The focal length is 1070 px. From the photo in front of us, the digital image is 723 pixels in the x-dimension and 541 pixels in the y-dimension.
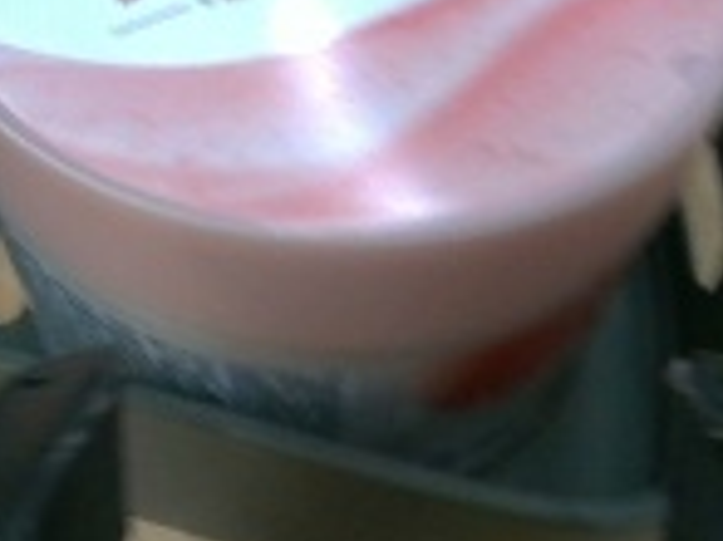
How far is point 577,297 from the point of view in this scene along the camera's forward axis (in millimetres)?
121

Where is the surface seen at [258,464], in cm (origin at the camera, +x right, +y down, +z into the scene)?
(-1.2, 2.3, 12.5)

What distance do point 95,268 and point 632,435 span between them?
0.304 ft

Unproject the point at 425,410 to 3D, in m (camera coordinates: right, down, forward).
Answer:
(0.007, 0.017, 0.126)

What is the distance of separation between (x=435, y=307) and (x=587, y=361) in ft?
0.22

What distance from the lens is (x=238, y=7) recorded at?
0.11 metres

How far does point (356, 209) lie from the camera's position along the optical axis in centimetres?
9.9

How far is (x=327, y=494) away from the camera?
12.7cm

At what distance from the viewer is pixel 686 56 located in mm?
112

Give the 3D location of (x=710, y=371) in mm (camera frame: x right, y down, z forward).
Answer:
(30, 9, 95)

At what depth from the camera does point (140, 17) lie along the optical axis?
0.11 metres

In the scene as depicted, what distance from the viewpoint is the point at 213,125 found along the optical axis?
10.4 cm

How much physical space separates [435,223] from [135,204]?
0.091ft

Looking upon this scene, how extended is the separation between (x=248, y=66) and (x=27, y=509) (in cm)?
5.4

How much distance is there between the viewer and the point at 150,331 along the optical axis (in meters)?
0.12

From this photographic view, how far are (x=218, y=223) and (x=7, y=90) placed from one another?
2.7cm

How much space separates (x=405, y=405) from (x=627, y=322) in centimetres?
6.2

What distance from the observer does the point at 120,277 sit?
0.10 m
